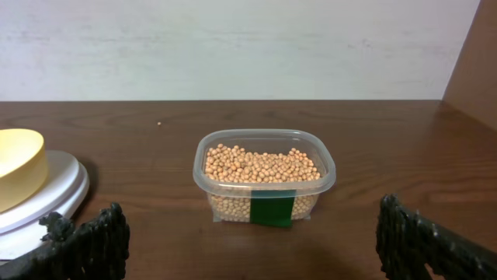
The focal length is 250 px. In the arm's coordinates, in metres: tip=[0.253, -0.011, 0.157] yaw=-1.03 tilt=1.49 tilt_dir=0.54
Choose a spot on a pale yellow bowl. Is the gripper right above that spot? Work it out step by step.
Pale yellow bowl: at (23, 159)
Spot straight below the gripper: below the picture
Gap right in the picture ≈ -0.243 m
Gap up in the picture ≈ 0.157 m
Picture right, in the arm's axes = (cos(yaw), sin(yaw)) = (cos(-1.03), sin(-1.03)) = (0.515, -0.857)
Picture up, in the arm's axes = (-sin(yaw), cos(yaw)) = (0.857, 0.515)
Move = gap right · picture right + gap up · picture up = -0.243 · (0.515, -0.857) + 0.157 · (0.857, 0.515) = (0.009, 0.289) m
Goal = tip + move = (0.253, -0.011) + (0.009, 0.289) = (0.262, 0.278) m
Distance to move = √(0.009² + 0.289²) = 0.289 m
Lined up (within 0.02 m)? 0.289 ≥ 0.02, so no
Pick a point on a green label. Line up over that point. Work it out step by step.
Green label: at (269, 209)
Spot straight below the gripper: below the picture
Gap right in the picture ≈ 0.026 m
Gap up in the picture ≈ 0.138 m
Picture right, in the arm's axes = (cos(yaw), sin(yaw)) = (cos(-1.03), sin(-1.03)) = (0.515, -0.857)
Picture up, in the arm's axes = (-sin(yaw), cos(yaw)) = (0.857, 0.515)
Move = gap right · picture right + gap up · picture up = 0.026 · (0.515, -0.857) + 0.138 · (0.857, 0.515) = (0.132, 0.049) m
Goal = tip + move = (0.253, -0.011) + (0.132, 0.049) = (0.385, 0.038) m
Distance to move = √(0.132² + 0.049²) = 0.141 m
Lined up before the move (within 0.02 m)? 0.141 ≥ 0.02, so no
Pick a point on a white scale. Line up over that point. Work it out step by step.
White scale: at (59, 197)
Spot straight below the gripper: below the picture
Gap right in the picture ≈ -0.214 m
Gap up in the picture ≈ 0.150 m
Picture right, in the arm's axes = (cos(yaw), sin(yaw)) = (cos(-1.03), sin(-1.03)) = (0.515, -0.857)
Picture up, in the arm's axes = (-sin(yaw), cos(yaw)) = (0.857, 0.515)
Move = gap right · picture right + gap up · picture up = -0.214 · (0.515, -0.857) + 0.150 · (0.857, 0.515) = (0.018, 0.261) m
Goal = tip + move = (0.253, -0.011) + (0.018, 0.261) = (0.271, 0.250) m
Distance to move = √(0.018² + 0.261²) = 0.262 m
Lined up before the move (within 0.02 m)? 0.262 ≥ 0.02, so no
